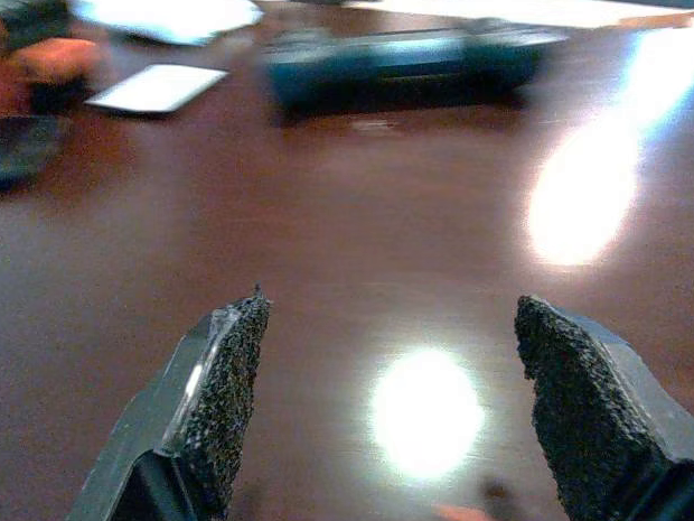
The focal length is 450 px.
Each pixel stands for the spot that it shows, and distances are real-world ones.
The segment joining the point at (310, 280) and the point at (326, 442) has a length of 3.1 inches.
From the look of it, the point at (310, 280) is 7.7 inches from the camera.
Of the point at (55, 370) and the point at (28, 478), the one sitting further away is the point at (55, 370).
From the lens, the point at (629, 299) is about 7.1 inches away.
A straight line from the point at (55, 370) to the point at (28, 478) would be 1.6 inches long.
